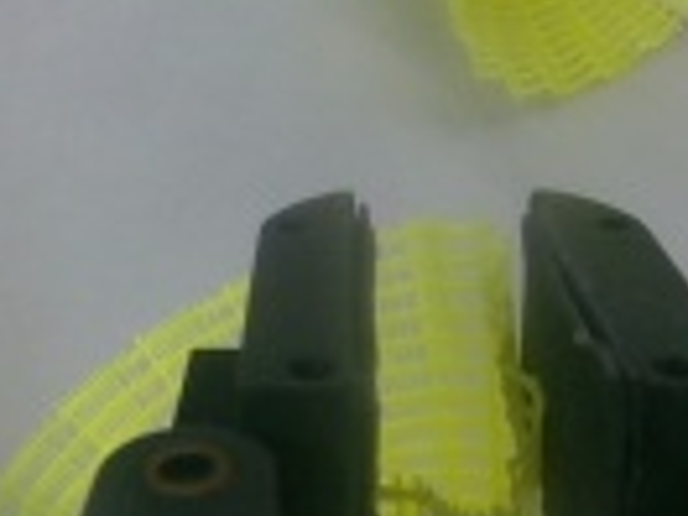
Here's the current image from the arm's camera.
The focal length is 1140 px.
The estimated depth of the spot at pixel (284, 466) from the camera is 0.075 m.
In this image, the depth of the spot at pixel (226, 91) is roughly 0.230 m.
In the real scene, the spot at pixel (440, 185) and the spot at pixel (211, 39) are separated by 0.063 m, point to point.
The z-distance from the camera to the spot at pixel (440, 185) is 0.212 m.
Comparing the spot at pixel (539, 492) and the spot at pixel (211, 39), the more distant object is the spot at pixel (211, 39).
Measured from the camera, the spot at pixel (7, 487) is 0.181 m away.
